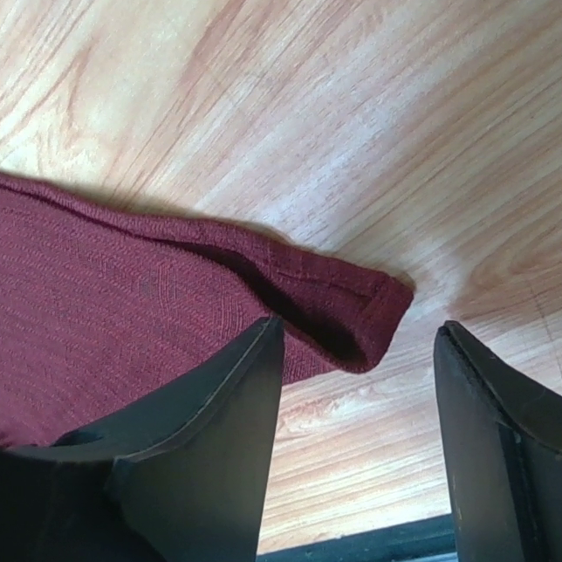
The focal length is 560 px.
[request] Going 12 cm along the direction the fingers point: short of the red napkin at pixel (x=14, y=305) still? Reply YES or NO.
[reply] NO
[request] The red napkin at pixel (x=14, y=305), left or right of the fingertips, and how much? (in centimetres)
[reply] left by 13.9
